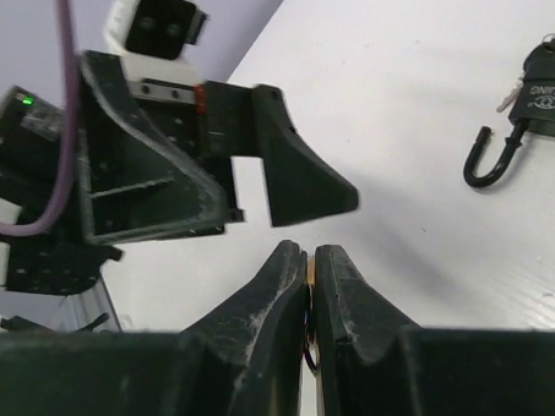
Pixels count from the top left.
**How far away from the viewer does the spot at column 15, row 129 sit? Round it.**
Approx. 12 inches

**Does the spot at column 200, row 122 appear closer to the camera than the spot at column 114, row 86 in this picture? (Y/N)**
N

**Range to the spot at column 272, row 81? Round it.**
Approx. 26 inches

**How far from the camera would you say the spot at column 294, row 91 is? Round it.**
Approx. 24 inches

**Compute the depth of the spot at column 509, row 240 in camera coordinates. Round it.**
Approx. 12 inches

